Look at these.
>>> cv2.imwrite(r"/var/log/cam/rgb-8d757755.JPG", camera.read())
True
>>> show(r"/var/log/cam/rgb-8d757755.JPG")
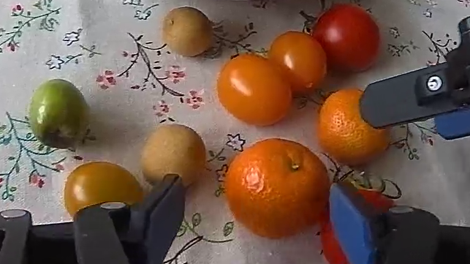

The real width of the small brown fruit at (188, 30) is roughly 26 mm.
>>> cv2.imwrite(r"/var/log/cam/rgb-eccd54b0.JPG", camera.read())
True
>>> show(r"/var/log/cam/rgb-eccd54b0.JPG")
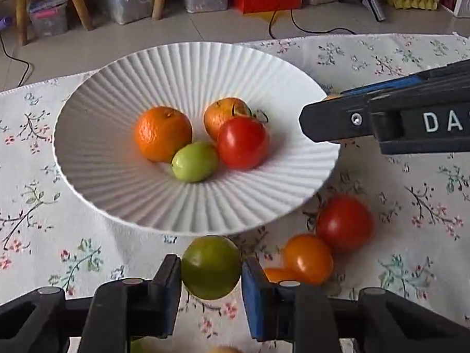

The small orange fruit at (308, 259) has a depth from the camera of 218 mm.
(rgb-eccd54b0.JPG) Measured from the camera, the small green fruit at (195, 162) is 261 mm away.
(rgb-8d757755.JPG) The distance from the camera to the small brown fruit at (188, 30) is 223 mm.
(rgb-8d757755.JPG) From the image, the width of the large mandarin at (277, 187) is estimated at 41 mm.
